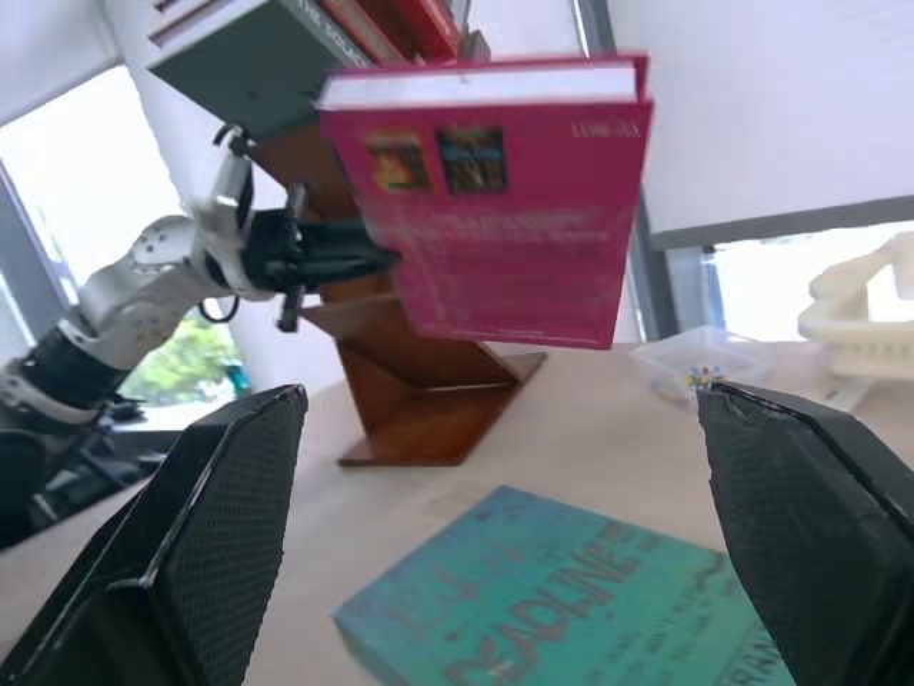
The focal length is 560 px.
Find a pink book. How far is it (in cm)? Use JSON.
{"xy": [496, 172], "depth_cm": 31.9}
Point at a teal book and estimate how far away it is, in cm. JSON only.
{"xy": [537, 592], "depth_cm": 33.8}
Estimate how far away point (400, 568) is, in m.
0.393
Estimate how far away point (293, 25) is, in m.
0.422
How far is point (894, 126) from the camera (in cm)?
61.8
